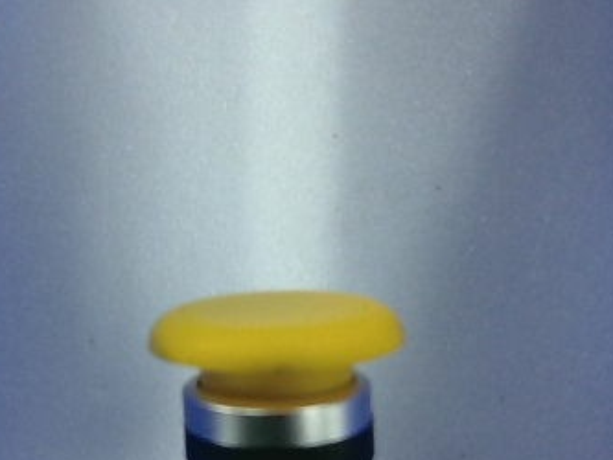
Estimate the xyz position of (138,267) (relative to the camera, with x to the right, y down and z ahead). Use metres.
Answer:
(-0.042, 0.009, 0.211)

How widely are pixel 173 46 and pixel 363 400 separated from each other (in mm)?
118

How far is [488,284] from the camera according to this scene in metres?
0.219

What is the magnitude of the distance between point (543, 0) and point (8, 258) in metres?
0.149

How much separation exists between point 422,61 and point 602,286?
0.235 ft

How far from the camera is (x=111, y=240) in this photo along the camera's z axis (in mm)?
211

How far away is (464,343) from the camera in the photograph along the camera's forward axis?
217mm

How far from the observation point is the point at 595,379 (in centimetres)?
21.9

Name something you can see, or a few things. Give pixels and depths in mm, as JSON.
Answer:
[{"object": "yellow button", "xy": [277, 333], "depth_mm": 133}, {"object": "white foam", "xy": [304, 100], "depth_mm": 218}]

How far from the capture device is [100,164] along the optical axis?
0.212 m

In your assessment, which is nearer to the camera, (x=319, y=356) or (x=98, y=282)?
(x=319, y=356)

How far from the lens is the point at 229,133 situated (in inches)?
8.50

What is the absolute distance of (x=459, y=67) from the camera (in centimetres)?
22.2

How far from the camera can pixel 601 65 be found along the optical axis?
0.225m

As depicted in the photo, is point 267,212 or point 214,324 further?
point 267,212

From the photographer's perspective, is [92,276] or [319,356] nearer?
[319,356]

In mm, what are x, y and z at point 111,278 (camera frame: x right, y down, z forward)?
(-49, 12, 210)

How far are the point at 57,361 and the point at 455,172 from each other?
11.0 cm
